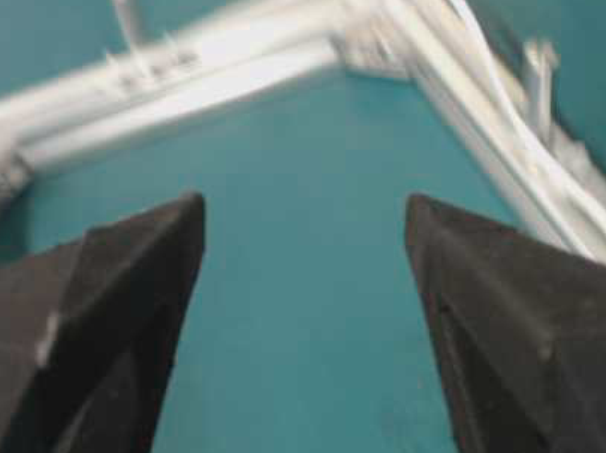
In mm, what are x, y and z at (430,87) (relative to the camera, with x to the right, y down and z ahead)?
(65, -71, 494)

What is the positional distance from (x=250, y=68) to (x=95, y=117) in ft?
0.287

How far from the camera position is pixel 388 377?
1.267 feet

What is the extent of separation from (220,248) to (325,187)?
0.191 feet

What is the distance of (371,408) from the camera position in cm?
37.8

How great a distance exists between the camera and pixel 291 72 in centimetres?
52.2

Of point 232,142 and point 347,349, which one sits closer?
point 347,349

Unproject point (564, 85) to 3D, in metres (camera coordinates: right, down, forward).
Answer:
(0.131, -0.070, 0.484)

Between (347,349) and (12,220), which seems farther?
(12,220)

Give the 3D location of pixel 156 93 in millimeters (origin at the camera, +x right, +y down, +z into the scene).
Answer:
(-78, -71, 516)

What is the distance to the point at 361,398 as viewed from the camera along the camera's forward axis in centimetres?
38.1

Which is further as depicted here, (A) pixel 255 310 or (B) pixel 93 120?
(B) pixel 93 120

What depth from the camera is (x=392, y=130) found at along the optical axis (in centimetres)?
47.9

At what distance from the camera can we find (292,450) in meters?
0.371

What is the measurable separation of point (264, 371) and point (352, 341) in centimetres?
3.8

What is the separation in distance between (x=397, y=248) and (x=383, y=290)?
24 millimetres

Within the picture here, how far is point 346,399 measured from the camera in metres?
0.382

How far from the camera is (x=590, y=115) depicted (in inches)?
18.40

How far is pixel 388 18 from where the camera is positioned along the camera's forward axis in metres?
0.512

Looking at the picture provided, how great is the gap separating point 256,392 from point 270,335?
2.8 centimetres

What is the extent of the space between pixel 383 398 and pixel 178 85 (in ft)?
0.726
